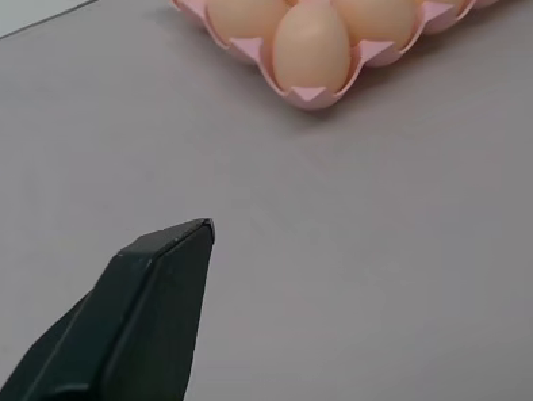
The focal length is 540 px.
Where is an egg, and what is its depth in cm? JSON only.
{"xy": [311, 49], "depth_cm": 25.3}
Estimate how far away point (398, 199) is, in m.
0.241
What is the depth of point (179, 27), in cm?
31.3
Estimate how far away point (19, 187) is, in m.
0.237
